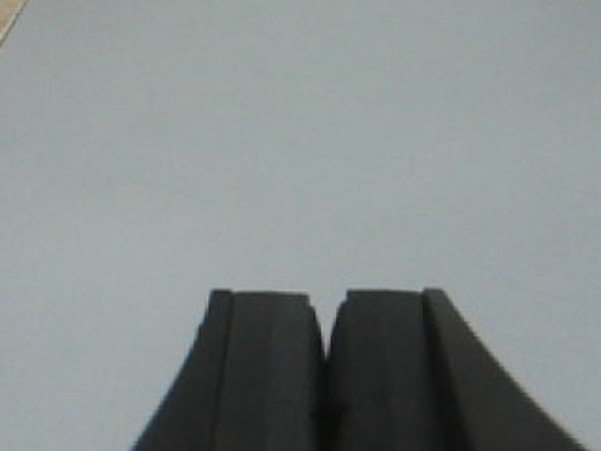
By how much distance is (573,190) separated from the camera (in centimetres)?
165.7

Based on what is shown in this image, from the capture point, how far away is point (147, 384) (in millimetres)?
1340

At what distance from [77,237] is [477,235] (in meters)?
0.673

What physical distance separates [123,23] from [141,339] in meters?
1.083

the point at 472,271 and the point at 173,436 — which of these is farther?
the point at 472,271

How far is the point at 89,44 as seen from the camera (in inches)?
85.51

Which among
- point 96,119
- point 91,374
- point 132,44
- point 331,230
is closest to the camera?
point 91,374

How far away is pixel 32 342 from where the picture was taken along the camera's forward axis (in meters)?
1.411

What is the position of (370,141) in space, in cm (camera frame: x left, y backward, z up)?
(-13.7, -180.5, 16.2)

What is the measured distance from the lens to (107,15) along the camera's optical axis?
2.289m

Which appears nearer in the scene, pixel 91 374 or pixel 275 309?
pixel 275 309

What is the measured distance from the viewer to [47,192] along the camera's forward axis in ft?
5.596

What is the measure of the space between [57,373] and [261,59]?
963 millimetres

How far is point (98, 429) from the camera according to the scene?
1.281 meters

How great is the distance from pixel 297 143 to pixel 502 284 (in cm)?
52.8

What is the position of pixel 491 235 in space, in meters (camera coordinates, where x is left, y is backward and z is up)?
(-0.319, -1.568, -0.017)

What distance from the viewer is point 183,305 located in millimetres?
1461

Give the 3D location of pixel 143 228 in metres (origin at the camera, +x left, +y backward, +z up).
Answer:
(0.268, -1.614, -0.004)

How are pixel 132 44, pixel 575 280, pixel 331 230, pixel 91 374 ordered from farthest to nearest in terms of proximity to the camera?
pixel 132 44, pixel 331 230, pixel 575 280, pixel 91 374

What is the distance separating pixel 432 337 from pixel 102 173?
167.1 cm

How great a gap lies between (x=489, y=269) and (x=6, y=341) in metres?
0.741

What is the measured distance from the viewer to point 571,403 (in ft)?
4.210

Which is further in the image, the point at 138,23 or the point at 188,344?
the point at 138,23
